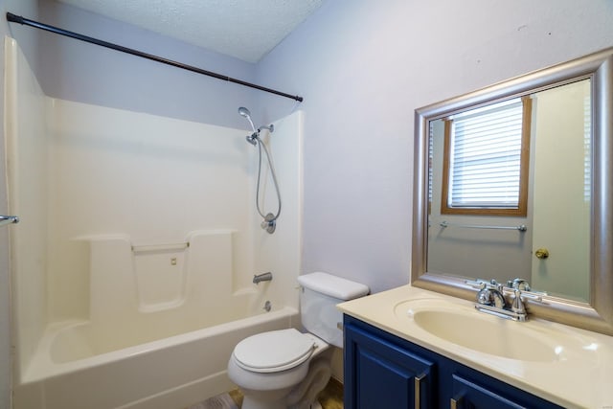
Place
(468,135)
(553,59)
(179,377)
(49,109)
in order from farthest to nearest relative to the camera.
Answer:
1. (49,109)
2. (179,377)
3. (468,135)
4. (553,59)

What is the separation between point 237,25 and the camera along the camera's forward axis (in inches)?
79.0

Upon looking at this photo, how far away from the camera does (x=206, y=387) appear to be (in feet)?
5.22

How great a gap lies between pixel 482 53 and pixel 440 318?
41.5 inches

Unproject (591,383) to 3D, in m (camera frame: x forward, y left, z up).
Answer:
(0.57, -0.61, -0.38)

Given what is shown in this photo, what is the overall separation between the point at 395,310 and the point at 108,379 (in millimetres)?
1436

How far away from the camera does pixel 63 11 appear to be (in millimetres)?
1841

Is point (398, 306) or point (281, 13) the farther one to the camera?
point (281, 13)

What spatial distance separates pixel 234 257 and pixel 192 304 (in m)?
0.52

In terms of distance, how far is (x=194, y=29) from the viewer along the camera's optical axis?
2064mm

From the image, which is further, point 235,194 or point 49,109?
point 235,194

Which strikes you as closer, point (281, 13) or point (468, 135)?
point (468, 135)

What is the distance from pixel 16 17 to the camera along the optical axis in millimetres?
1197

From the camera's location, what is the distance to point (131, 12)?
1.91m

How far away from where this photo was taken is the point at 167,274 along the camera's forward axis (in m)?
2.15

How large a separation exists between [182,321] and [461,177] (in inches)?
86.7

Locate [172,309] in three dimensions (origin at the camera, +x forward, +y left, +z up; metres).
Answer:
(2.12, 1.06, -0.83)

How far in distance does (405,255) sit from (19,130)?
193cm

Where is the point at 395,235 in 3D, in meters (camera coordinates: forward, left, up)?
(1.36, -0.45, -0.16)

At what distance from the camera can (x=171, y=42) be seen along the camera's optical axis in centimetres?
222

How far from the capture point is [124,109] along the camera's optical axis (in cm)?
203

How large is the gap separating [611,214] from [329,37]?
1665 mm

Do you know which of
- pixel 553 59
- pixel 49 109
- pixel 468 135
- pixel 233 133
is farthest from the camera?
pixel 233 133
